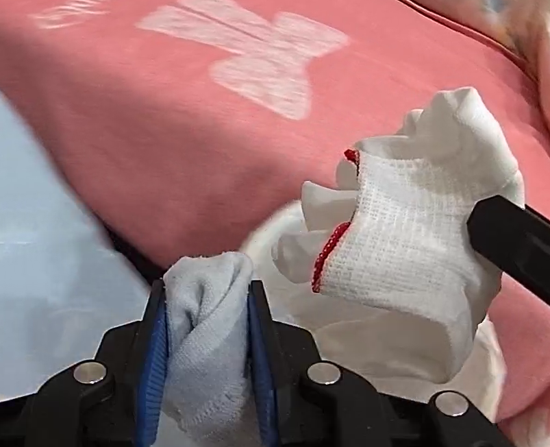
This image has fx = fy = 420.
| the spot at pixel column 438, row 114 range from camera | 0.131m. |
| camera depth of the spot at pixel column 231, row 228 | 0.437m. |
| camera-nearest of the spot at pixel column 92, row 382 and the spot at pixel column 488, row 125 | The spot at pixel column 92, row 382. |
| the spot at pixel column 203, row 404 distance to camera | 0.108m. |
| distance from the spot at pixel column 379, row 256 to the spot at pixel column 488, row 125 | 0.056m. |
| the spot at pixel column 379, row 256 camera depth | 0.124m. |
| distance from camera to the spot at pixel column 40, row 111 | 0.437m. |
